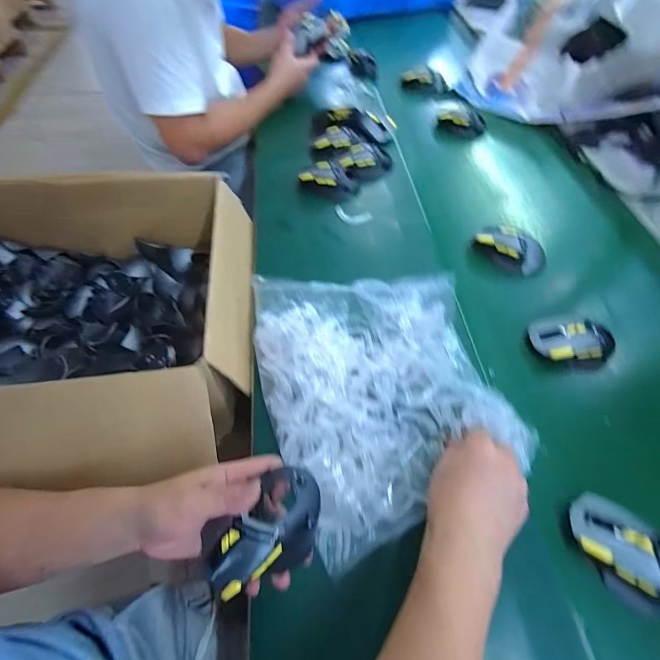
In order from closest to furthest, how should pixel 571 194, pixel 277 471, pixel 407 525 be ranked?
pixel 277 471
pixel 407 525
pixel 571 194

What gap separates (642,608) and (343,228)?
597 mm

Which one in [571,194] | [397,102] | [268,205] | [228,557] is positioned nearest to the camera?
[228,557]

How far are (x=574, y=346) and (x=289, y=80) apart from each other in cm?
77.1

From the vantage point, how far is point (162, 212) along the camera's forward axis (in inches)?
25.33

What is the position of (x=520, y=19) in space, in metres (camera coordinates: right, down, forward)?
(0.461, -0.749, 0.906)

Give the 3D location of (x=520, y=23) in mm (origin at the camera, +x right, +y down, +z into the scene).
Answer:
(460, -740, 905)

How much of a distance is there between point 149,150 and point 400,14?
964 millimetres

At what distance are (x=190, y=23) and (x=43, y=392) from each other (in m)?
0.710

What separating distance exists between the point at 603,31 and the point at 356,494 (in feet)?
3.513

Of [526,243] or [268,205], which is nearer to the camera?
[526,243]

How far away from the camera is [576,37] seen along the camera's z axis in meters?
0.837

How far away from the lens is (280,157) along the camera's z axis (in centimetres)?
77.6

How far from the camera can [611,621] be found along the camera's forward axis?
15.20 inches

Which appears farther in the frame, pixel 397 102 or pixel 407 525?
pixel 397 102

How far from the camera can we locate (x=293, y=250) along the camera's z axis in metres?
0.632

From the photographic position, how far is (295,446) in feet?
1.381

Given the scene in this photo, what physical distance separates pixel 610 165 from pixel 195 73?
86.5 centimetres

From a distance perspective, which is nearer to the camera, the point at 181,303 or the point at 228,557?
the point at 228,557

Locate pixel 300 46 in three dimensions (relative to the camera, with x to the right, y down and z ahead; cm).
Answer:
(-7.1, -68.1, 90.1)

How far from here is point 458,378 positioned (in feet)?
1.556

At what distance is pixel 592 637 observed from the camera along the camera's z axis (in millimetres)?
373

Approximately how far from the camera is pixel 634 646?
0.370 m
